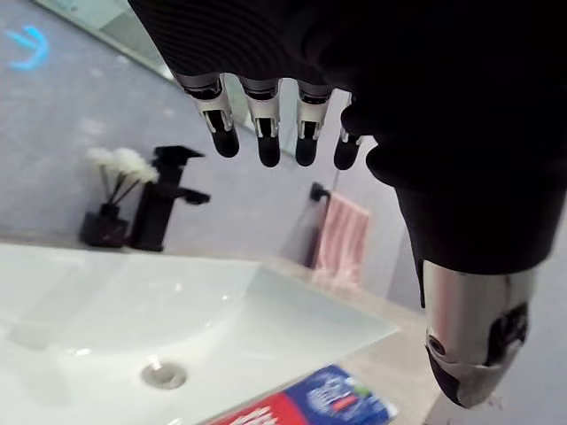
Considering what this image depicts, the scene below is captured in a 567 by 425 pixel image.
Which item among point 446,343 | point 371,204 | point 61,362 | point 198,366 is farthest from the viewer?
point 371,204

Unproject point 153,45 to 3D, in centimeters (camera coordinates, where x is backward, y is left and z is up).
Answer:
(-44.8, 22.9, 29.3)

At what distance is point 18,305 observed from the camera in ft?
0.89

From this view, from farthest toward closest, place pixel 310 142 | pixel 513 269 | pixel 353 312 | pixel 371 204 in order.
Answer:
pixel 371 204 → pixel 353 312 → pixel 310 142 → pixel 513 269

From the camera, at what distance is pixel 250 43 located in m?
0.06

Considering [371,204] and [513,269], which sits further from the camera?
[371,204]

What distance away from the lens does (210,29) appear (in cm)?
6.2

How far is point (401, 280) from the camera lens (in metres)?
1.64

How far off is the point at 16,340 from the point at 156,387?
14.9cm

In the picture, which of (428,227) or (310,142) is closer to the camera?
(428,227)

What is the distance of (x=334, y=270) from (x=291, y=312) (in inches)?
18.53

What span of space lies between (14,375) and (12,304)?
6.9cm

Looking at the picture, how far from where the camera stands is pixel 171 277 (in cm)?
39.5

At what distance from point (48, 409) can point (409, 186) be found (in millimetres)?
337

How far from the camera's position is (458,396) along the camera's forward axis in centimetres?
10.5

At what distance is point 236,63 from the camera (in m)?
0.07

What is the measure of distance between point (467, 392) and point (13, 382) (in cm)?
34.8

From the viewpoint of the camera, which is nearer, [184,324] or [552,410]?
[184,324]

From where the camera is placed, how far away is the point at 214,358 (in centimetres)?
39.3

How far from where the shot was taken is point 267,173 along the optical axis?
71.1cm

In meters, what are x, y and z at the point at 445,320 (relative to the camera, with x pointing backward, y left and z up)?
(-0.079, -0.045, -0.029)

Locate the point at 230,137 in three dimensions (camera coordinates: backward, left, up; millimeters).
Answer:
(-166, 37, 52)

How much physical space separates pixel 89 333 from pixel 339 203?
748 mm
